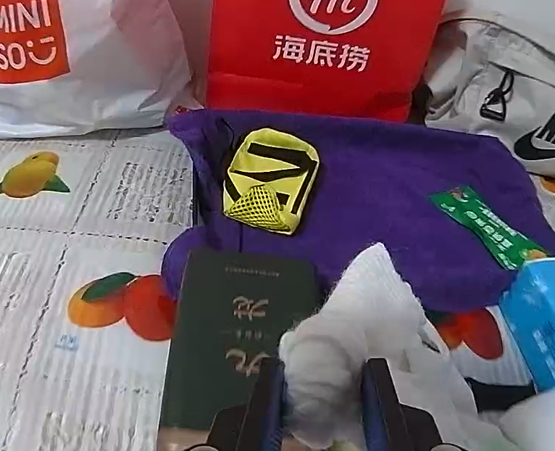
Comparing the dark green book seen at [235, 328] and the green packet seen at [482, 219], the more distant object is the green packet.
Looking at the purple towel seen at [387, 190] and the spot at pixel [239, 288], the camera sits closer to the spot at pixel [239, 288].
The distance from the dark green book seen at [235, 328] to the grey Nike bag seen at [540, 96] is 44.6 cm.
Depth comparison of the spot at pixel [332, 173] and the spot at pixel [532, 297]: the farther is the spot at pixel [332, 173].
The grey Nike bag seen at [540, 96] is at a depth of 44.3 cm.
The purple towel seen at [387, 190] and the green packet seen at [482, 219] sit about 9.9 cm from each other.
